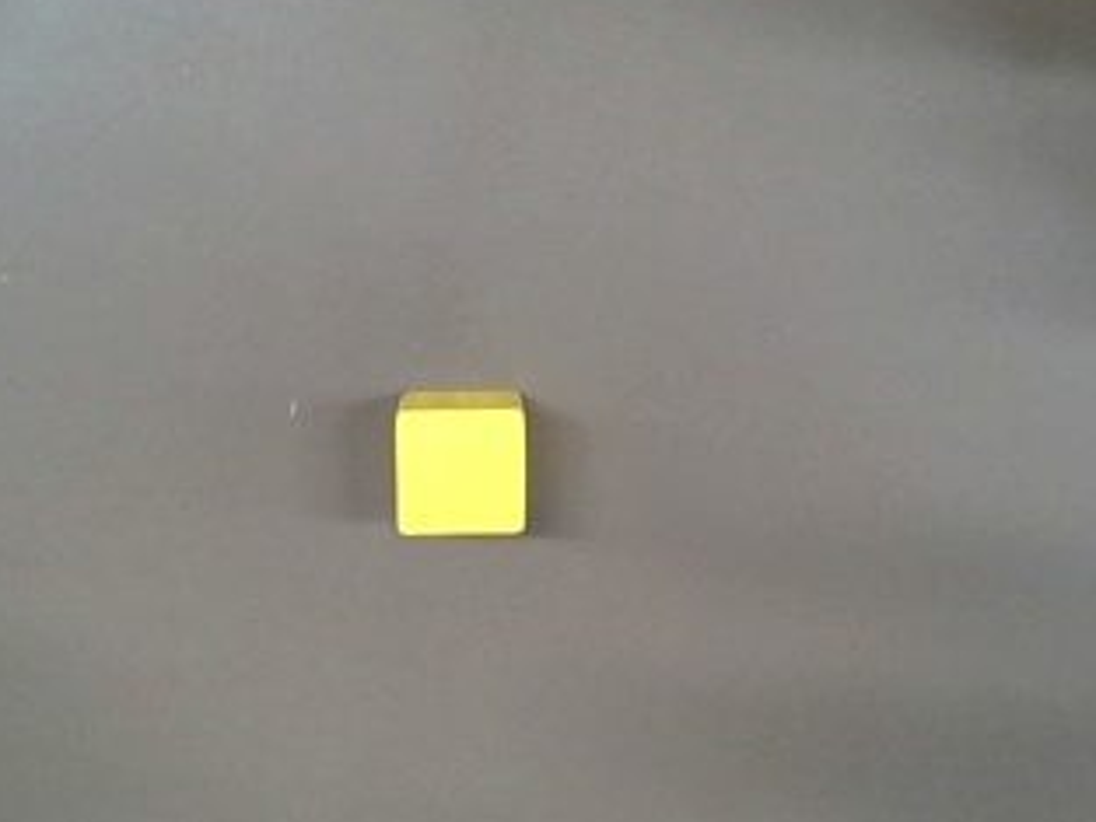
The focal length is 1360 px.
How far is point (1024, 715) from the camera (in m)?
0.589
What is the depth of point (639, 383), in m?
0.567
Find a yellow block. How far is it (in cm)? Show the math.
Pixel: (463, 442)
Endpoints: (462, 393), (462, 533)
Size in the image = 533 - 393 = 140 px
Actual size ~ 5.5 cm
Depth = focal length * actual size / size in the image = 1360 * 5.5 / 140 = 53.4 cm
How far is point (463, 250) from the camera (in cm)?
55.9
